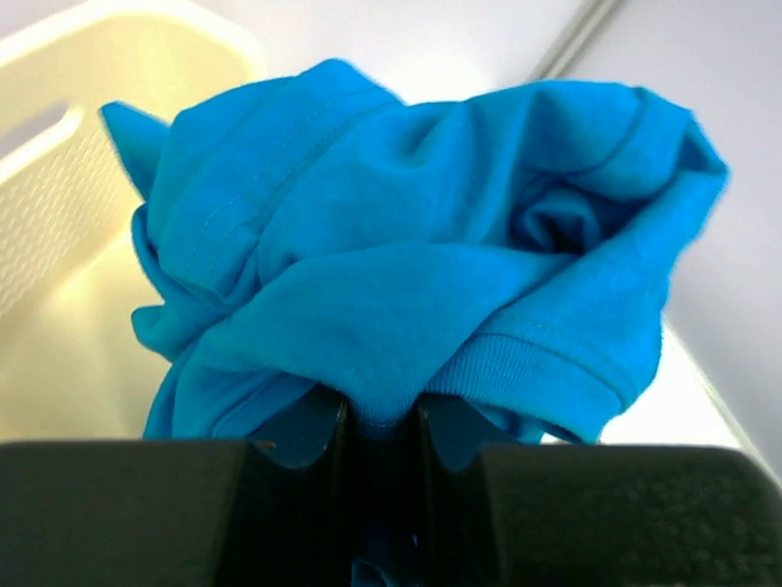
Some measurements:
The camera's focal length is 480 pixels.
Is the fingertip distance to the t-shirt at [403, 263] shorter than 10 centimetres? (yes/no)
yes
